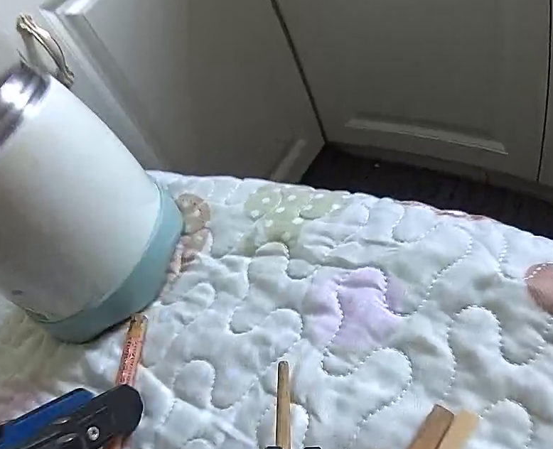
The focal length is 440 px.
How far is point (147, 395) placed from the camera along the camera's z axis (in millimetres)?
179

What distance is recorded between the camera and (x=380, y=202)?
0.680 ft

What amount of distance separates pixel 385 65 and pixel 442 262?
2.173ft

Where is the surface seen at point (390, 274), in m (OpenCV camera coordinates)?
(0.046, 0.019, 0.174)

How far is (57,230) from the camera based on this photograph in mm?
173

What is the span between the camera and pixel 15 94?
155mm

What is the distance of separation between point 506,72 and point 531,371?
2.084 ft

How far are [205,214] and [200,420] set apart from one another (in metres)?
0.118

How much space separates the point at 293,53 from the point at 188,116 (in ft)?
0.982

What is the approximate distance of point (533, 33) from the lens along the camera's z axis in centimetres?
53.1

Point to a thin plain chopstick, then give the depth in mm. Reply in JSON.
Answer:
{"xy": [281, 393], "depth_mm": 155}

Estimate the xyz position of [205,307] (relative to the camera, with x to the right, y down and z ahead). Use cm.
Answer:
(-3.3, 3.8, 19.9)

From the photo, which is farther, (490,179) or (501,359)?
(490,179)

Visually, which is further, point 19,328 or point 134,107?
point 134,107

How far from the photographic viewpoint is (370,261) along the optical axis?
0.597ft

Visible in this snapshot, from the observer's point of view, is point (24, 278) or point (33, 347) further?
point (33, 347)

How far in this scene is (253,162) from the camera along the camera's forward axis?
0.786 metres

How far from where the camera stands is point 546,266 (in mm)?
153
